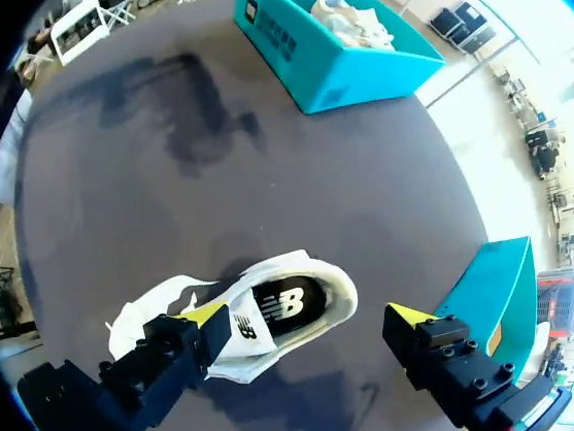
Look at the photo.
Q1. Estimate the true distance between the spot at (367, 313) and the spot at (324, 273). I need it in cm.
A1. Best guess: 16.5 centimeters.

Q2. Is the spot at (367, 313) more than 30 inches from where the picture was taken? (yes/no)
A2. no

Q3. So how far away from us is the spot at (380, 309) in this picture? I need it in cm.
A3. Its depth is about 27.9 centimeters.

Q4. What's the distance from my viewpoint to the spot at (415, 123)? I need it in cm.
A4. The spot at (415, 123) sits about 38.1 centimeters away.

